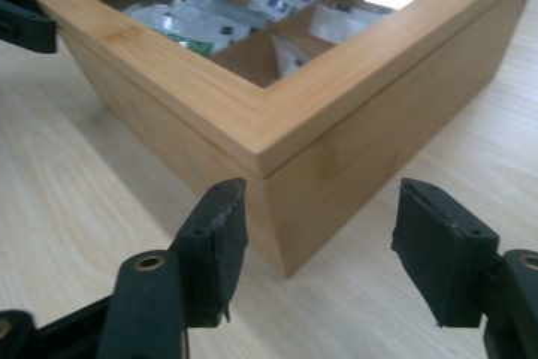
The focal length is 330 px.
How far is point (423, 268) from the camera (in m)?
0.08
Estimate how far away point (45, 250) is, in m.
0.19
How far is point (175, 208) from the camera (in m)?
0.20
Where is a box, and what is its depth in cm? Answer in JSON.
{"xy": [316, 132], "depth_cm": 11.2}
